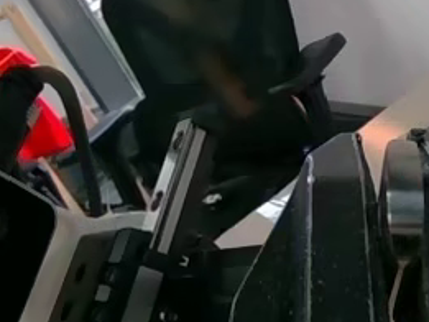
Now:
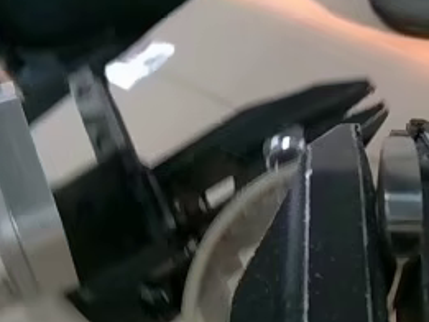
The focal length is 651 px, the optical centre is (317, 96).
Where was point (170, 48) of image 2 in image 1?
hidden
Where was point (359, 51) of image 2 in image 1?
out of view
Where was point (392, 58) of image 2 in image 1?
out of view
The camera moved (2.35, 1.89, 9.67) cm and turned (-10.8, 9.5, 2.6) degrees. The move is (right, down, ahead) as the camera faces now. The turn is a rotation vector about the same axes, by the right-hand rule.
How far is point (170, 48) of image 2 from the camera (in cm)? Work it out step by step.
Same point in image 1: hidden, so can't triangulate
Depth: about 65.5 cm
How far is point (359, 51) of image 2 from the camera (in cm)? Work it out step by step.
Same point in image 1: out of view, so can't triangulate
Depth: about 50.0 cm
